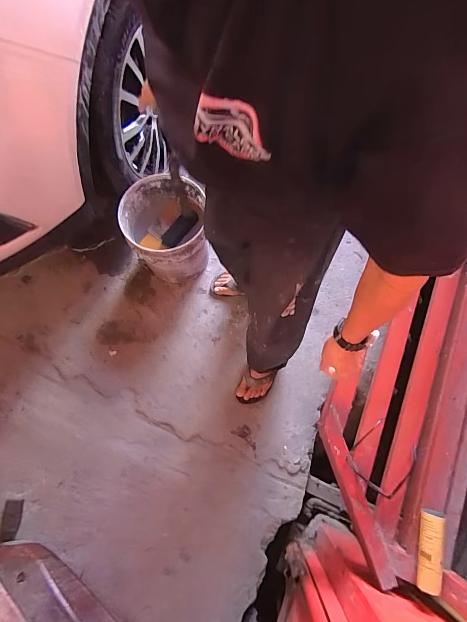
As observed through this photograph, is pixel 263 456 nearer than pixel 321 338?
Yes

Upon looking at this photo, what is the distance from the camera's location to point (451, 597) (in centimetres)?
68.7

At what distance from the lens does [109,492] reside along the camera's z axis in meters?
1.107

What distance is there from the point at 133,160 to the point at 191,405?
0.883 metres

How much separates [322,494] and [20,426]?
1.098 m

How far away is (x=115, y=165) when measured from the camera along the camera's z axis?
1050mm

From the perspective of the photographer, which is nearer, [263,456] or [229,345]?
[263,456]

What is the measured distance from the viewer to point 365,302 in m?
0.450

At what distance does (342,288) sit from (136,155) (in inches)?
35.74

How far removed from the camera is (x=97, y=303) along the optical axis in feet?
4.430

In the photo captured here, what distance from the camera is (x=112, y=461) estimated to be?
1.143 metres

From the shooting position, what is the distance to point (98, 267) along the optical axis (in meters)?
1.400

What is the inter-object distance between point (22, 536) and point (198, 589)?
22.67 inches

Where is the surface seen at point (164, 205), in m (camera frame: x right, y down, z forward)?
(-0.252, -0.385, 1.218)

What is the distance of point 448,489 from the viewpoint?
78.5 centimetres

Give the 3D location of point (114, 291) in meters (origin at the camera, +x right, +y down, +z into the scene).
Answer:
(-0.483, -0.078, 1.364)

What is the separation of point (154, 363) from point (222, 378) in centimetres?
26.0

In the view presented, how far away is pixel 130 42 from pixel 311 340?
1104 millimetres

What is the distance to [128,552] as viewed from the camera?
3.482 ft

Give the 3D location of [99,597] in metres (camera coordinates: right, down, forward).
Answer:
(-0.412, 0.887, 1.037)
